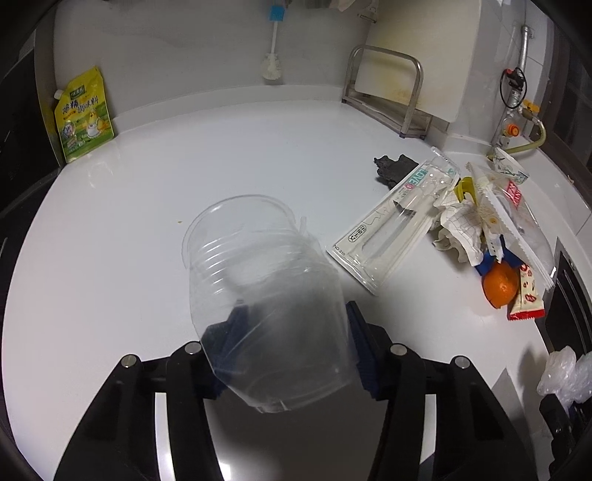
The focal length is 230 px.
**Question:** Checking: how far is the metal rack at (387, 93) from my camera right now?
A) 204 millimetres
B) 117 millimetres
C) 355 millimetres
D) 67 millimetres
**Answer:** C)

**Question:** From the camera, how far is the white counter at (148, 221)?
A) 384 millimetres
B) 175 millimetres
C) 839 millimetres
D) 80 millimetres
**Answer:** B)

**Question:** Camera-to-point at (193, 363) range?
A) 71 millimetres
B) 48 millimetres
**Answer:** A)

**Question:** Tell me how far it is between the metal rack at (387, 93) and the point at (142, 224).
A) 476 millimetres
B) 954 millimetres
**Answer:** A)

**Question:** Say the depth of the point at (366, 187).
A) 237 millimetres
B) 150 millimetres
C) 375 millimetres
D) 95 millimetres
**Answer:** A)

**Question:** Who is nearer to the camera, the point at (170, 295) or the point at (142, 224)?
A) the point at (142, 224)
B) the point at (170, 295)
**Answer:** B)

**Question:** does the camera sit more than 120 millimetres from the point at (219, 219)
A) No
B) Yes
**Answer:** B)

**Question:** Find the real distance, not the image one, between the white counter at (148, 221) and the point at (193, 363).
A) 309 millimetres
B) 1190 millimetres
C) 158 millimetres
D) 607 millimetres
**Answer:** C)

